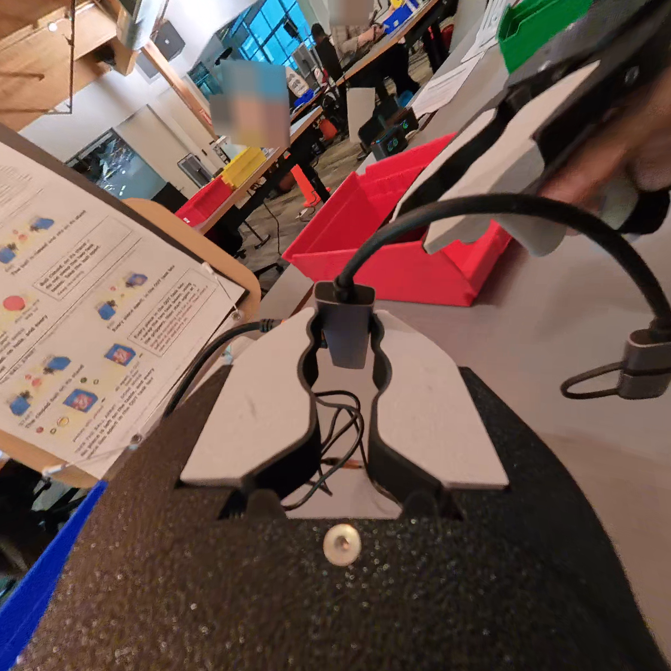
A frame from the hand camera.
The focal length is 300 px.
Question: The grey table located at [568, 426] vs the grey capped plug located at [646, 362]: is the first one farther from the camera?
Answer: Yes.

Question: How far is the slim grey metal hub located at [346, 331] from where the picture was taken?
Answer: 125 mm.

Question: In this picture, how far from the camera is the point at [263, 284]?
Answer: 2806 mm.

Question: Quick check: how far is the red plastic bin located at [393, 267] from the slim grey metal hub located at [346, 331]?
Answer: 225 mm.

Question: quick check: the point at [658, 451] or the red plastic bin located at [393, 267] closer to cam?
Answer: The point at [658, 451].

